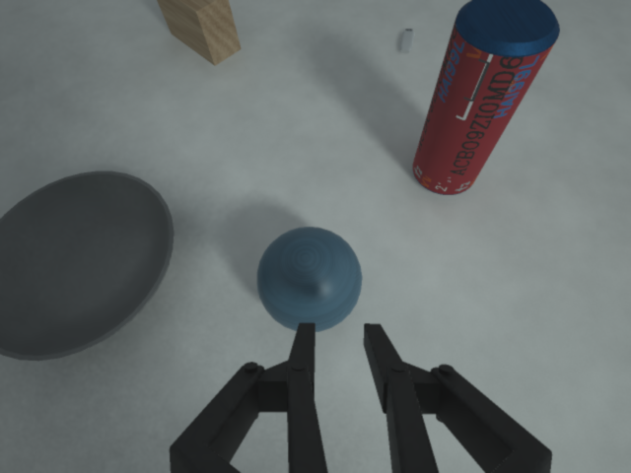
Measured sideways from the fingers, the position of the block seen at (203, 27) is 122 millimetres to the left.
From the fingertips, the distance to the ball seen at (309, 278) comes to 49 millimetres.
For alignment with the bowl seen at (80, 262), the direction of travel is left.
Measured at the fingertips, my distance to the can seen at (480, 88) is 157 millimetres.
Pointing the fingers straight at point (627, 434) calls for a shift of 176 millimetres to the right and 82 millimetres down.
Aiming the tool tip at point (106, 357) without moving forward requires 158 millimetres to the left and 55 millimetres down.
